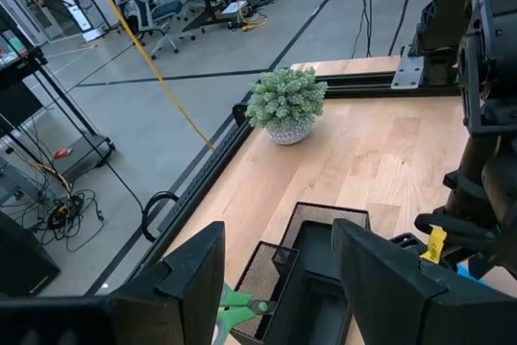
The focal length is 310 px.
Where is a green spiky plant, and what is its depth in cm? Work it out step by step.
Position in the image: (286, 103)
Opposite edges: (251, 99), (323, 99)
Span in the image = 323 - 251 = 72 px
Actual span ≈ 13.5 cm
Depth = focal length * actual span / span in the image = 310 * 13.5 / 72 = 58.1 cm
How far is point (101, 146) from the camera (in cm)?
280.6
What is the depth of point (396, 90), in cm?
63.2
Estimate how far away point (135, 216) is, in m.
2.061
